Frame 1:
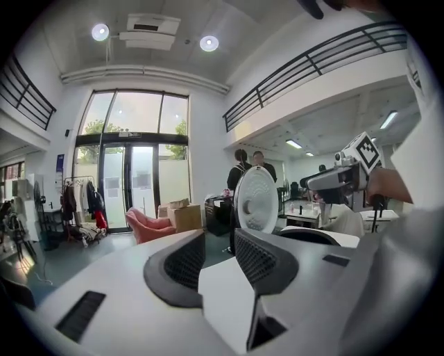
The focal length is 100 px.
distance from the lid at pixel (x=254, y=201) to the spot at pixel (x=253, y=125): 2.6 metres
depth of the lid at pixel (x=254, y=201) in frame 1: 0.3 metres
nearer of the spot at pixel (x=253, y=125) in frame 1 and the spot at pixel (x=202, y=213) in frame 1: the spot at pixel (x=253, y=125) in frame 1
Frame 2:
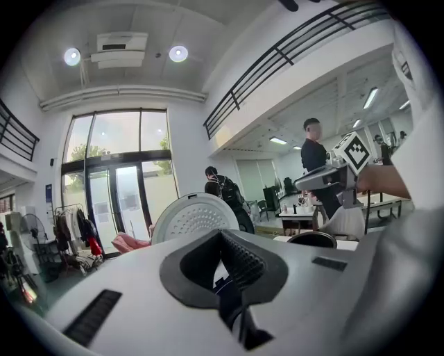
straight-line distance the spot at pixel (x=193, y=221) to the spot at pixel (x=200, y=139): 3.6 metres
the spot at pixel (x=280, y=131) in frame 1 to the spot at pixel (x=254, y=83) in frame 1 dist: 1.7 metres
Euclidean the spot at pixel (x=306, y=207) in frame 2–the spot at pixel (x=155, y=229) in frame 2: 2.2 metres
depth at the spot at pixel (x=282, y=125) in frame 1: 2.3 metres
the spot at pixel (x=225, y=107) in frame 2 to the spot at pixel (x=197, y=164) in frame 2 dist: 2.0 metres
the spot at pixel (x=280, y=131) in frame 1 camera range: 2.8 metres
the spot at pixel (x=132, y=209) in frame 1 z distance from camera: 1.4 metres
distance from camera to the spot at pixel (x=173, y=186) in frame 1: 2.9 metres
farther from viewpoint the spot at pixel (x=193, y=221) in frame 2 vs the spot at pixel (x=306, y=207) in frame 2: the spot at pixel (x=306, y=207) in frame 2
